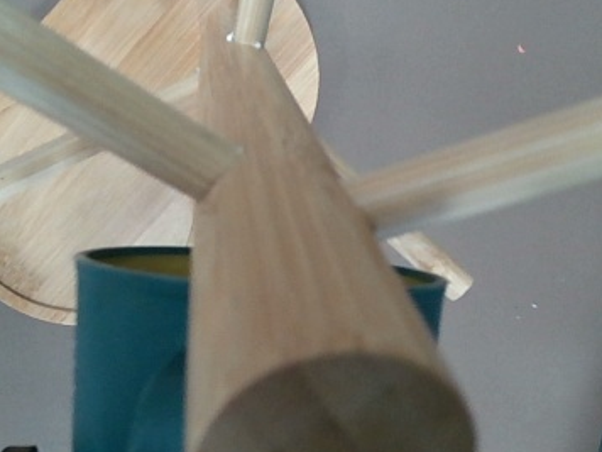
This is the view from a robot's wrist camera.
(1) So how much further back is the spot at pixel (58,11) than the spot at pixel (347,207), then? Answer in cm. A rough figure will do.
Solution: approx. 21 cm
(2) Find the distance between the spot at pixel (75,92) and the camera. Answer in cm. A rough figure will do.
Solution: approx. 8 cm
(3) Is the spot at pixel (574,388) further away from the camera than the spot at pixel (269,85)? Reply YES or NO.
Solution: YES
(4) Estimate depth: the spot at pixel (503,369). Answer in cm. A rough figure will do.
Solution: approx. 42 cm
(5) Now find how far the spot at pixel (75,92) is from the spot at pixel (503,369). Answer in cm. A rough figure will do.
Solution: approx. 39 cm
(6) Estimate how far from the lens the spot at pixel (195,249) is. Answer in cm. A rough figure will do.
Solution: approx. 8 cm
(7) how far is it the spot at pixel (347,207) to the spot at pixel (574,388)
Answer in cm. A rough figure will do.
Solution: approx. 41 cm
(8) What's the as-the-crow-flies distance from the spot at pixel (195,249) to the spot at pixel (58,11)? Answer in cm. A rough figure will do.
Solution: approx. 25 cm
